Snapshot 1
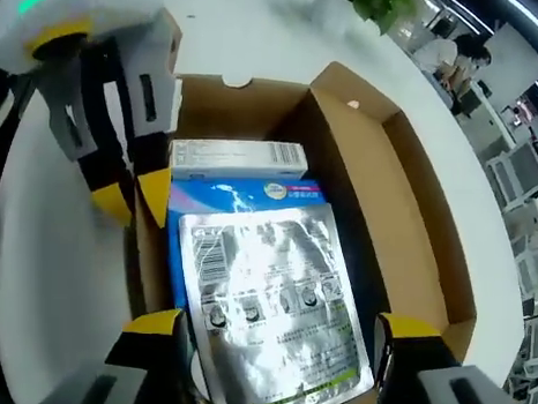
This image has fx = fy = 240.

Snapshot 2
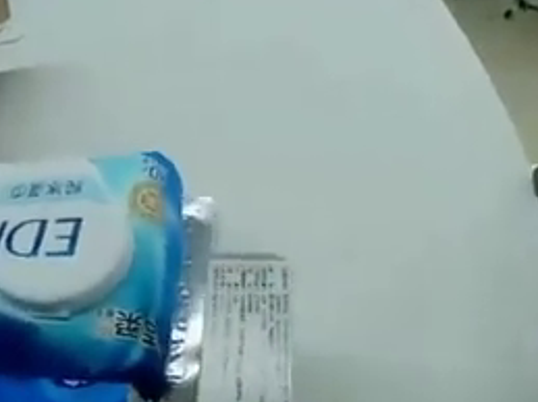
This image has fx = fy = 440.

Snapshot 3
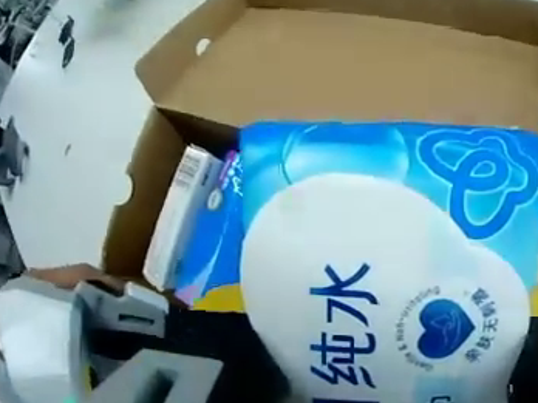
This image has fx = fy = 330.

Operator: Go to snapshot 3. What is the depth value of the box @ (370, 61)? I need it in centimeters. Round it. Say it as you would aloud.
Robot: twenty-one centimetres
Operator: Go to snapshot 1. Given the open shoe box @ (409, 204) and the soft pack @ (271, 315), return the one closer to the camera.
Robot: the soft pack
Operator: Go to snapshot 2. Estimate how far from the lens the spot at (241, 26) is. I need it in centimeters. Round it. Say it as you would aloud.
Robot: thirty-seven centimetres
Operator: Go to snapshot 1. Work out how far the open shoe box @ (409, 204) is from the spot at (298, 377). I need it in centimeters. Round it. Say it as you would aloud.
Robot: twenty-three centimetres
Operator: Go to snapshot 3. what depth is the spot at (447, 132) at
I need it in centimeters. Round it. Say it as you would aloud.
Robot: eight centimetres
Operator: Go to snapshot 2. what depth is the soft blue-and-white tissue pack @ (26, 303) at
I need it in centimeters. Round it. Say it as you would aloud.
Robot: thirteen centimetres
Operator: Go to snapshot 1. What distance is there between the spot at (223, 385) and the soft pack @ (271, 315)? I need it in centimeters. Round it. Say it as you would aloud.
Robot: six centimetres
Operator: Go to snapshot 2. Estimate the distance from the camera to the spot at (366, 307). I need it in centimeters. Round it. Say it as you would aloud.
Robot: twenty-one centimetres
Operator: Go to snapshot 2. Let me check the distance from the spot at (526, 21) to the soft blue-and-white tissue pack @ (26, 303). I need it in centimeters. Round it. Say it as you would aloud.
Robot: two hundred ninety-three centimetres
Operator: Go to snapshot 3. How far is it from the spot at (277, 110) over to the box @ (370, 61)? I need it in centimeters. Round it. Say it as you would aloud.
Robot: eight centimetres
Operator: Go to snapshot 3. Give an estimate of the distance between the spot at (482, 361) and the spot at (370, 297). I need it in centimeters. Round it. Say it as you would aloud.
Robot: four centimetres
